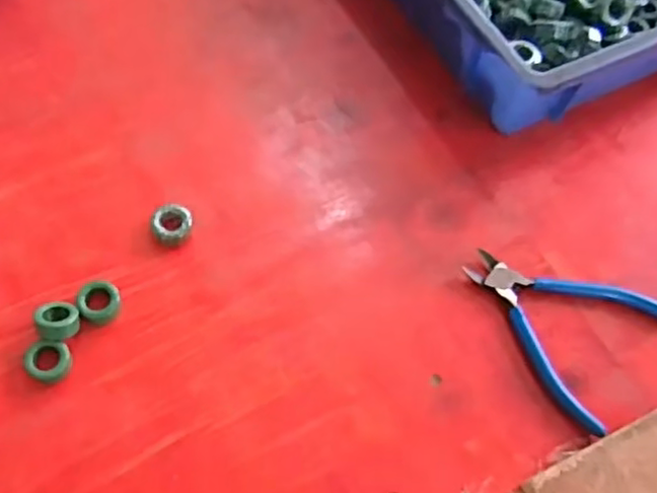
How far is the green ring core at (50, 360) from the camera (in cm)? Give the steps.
Opposite edges: (22, 361), (72, 361)
Real size ≈ 3.5 cm
Apparent size = 72 - 22 = 50 px
Focal length ≈ 670 px
Distance from the camera = focal length · real size / apparent size = 670 · 3.5 / 50 = 46.9 cm
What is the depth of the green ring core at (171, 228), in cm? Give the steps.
Opposite edges: (171, 203), (171, 248)
Real size ≈ 3.4 cm
Apparent size = 248 - 203 = 45 px
Distance from the camera = focal length · real size / apparent size = 670 · 3.4 / 45 = 50.6 cm
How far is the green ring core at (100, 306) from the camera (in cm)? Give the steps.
Opposite edges: (98, 280), (98, 326)
Real size ≈ 3.3 cm
Apparent size = 326 - 280 = 46 px
Distance from the camera = focal length · real size / apparent size = 670 · 3.3 / 46 = 48.1 cm
